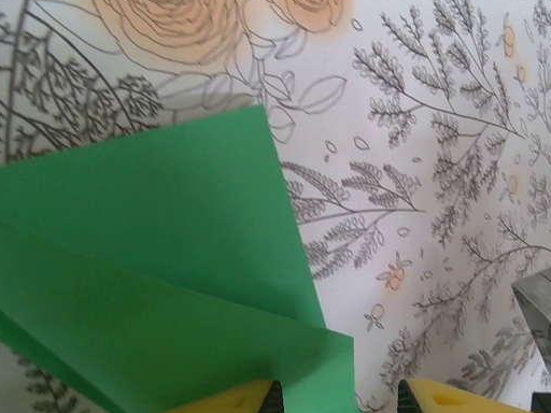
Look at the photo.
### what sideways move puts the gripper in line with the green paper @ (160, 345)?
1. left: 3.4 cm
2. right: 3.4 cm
1. left: 3.4 cm

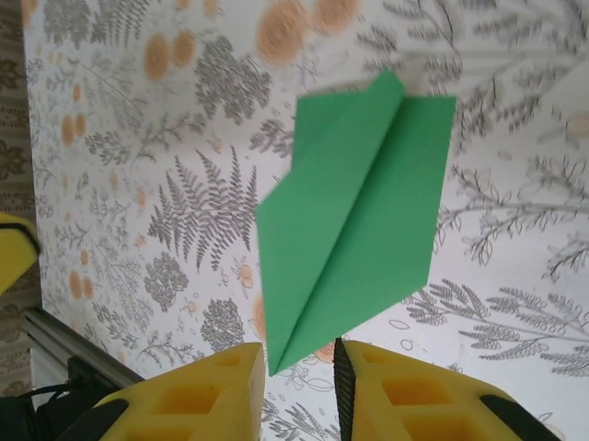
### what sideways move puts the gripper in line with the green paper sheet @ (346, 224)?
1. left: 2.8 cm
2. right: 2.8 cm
2. right: 2.8 cm

